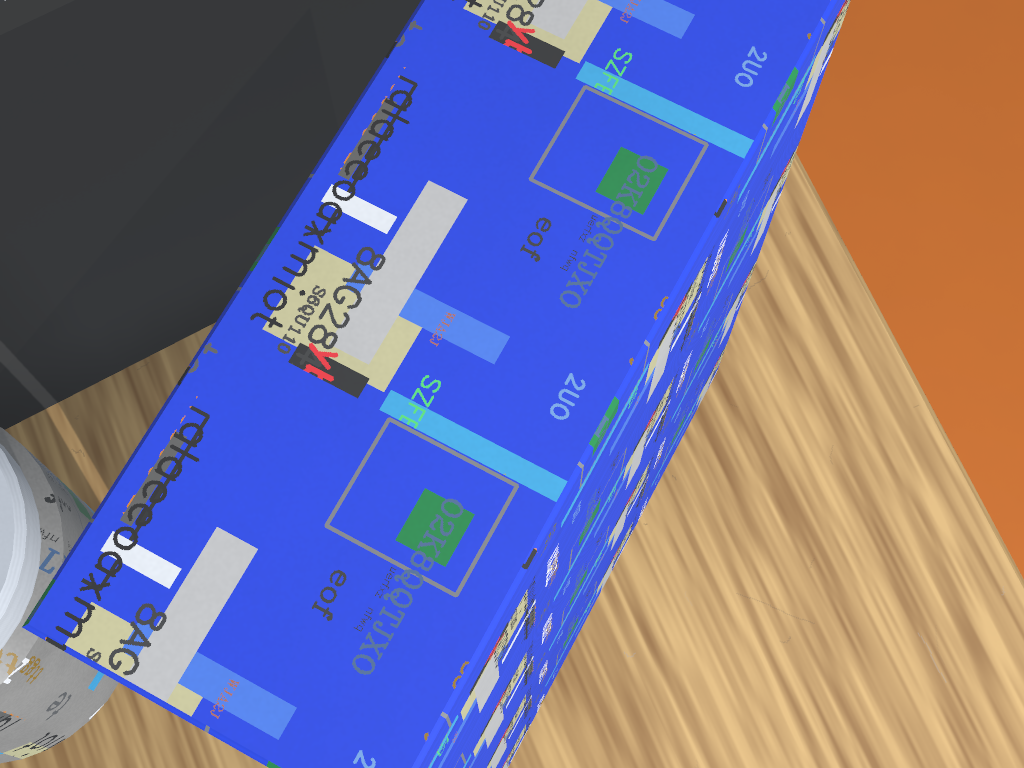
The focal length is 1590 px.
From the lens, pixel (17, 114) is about 32.7 centimeters away.
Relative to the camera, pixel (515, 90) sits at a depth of 24.1 centimeters.
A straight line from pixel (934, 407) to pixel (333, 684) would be 93.7 centimeters long.
